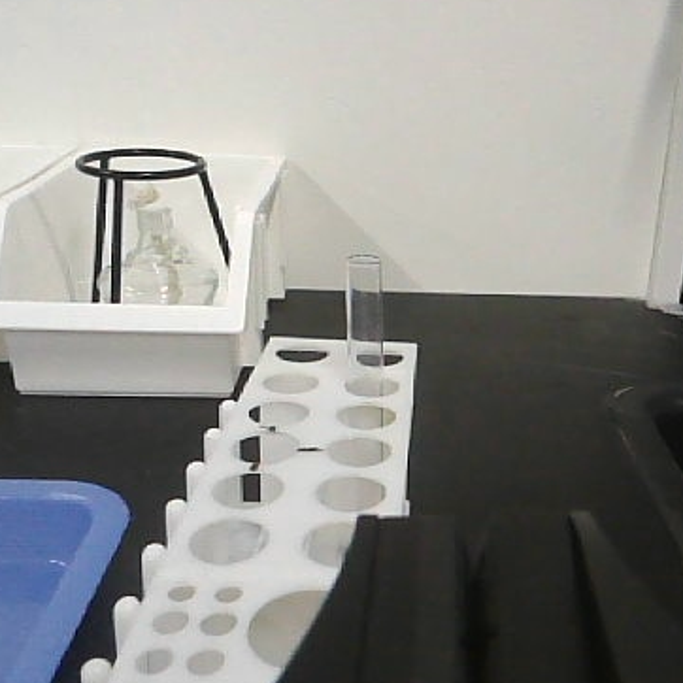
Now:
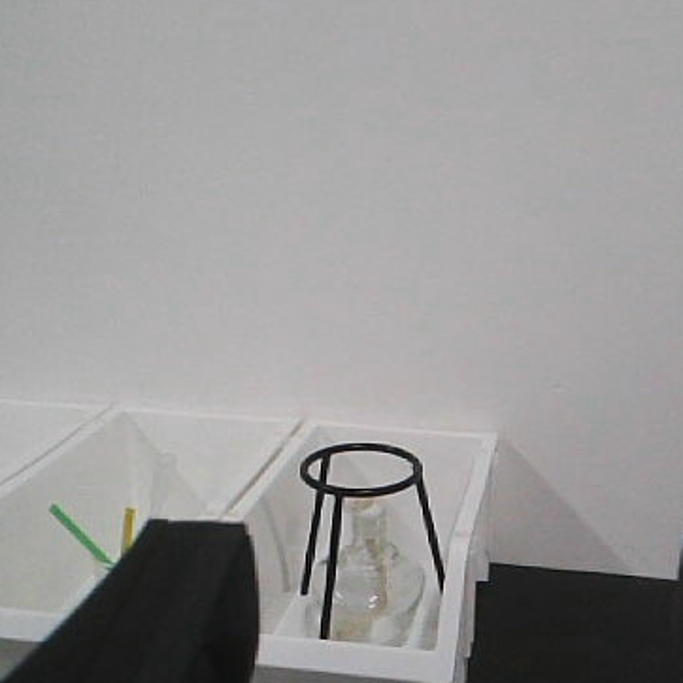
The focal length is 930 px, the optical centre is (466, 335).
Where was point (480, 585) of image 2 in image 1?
[274, 301]
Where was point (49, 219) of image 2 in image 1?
out of view
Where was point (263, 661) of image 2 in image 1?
[48, 324]
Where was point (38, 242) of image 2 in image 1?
out of view
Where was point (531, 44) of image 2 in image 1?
out of view
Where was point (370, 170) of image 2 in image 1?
out of view
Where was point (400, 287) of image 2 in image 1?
[174, 0]
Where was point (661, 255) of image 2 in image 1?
out of view
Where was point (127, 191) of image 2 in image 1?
out of view
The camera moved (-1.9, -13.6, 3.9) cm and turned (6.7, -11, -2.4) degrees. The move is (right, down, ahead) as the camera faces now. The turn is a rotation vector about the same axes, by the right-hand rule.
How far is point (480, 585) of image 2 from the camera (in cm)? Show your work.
Same point in image 1: (274, 301)
Lens distortion: small
Without the rotation = (274, 301) rotated by (-6.7, 11, 2.4) degrees = (454, 406)
Shift in y = 406 − 585 = -179 px
Pixels from centre = 406 − 335 = 71 px
Depth = (focal length × move down − pixels from centre × move ahead) / shift = (930 × (-13.6) − 71 × 3.9) / (-179) = (-12648 − 276.9) / (-179) = -12924.9 / (-179) = 72.2 cm
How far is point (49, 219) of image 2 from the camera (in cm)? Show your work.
Same point in image 1: out of view, so can't triangulate
Depth ≈ 73.6 cm
